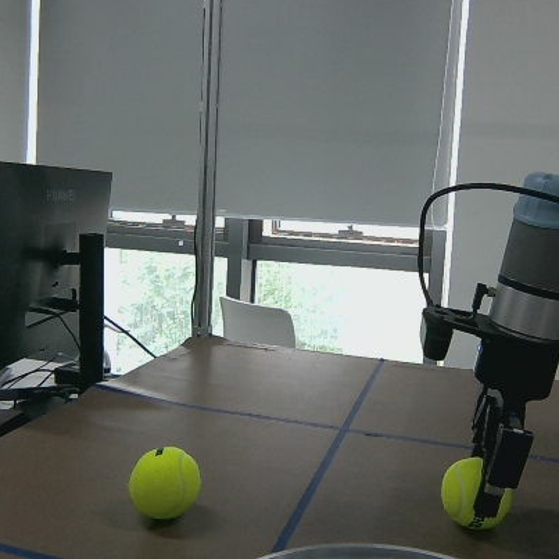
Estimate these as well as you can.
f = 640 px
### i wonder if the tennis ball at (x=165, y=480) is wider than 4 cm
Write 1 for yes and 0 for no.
1

